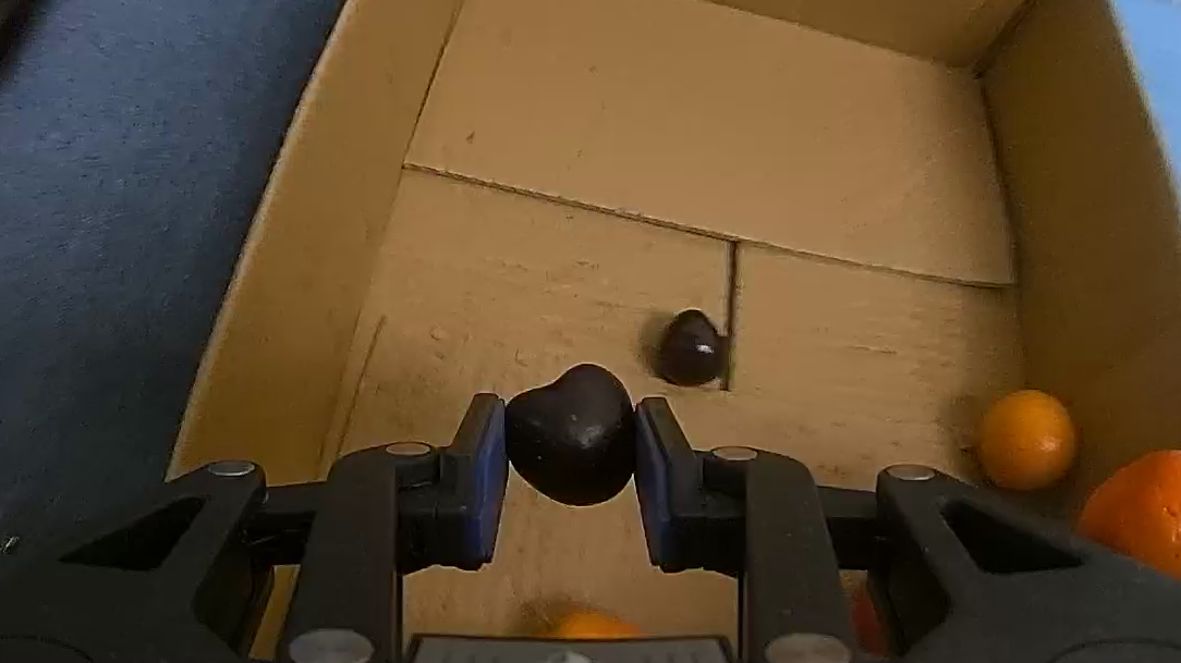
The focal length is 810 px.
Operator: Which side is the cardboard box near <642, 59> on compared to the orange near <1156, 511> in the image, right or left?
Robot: Left
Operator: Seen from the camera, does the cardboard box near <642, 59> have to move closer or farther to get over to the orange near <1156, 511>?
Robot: Closer
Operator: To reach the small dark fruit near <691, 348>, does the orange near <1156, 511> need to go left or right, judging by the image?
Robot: Left
